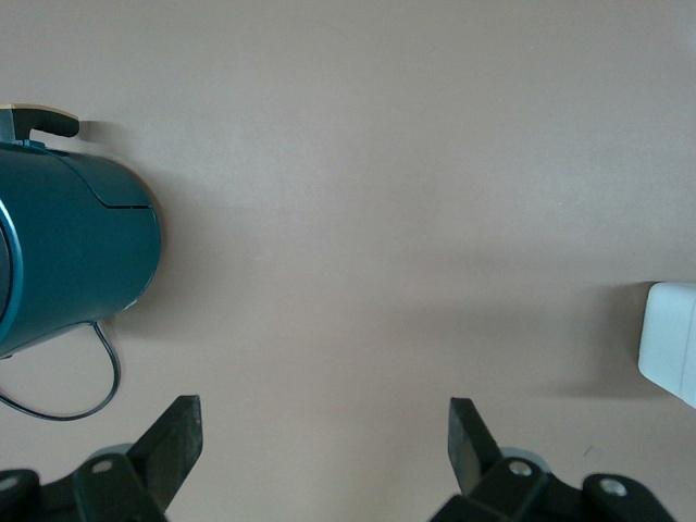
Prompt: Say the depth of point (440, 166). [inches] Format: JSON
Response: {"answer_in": 22.9}

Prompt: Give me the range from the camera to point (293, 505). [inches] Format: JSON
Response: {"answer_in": 25.6}

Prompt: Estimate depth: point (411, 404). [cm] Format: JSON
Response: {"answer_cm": 62.5}

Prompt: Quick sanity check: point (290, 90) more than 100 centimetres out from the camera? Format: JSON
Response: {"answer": false}

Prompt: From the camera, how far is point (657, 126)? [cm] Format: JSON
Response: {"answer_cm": 57.0}

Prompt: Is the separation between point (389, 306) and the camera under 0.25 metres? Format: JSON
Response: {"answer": false}

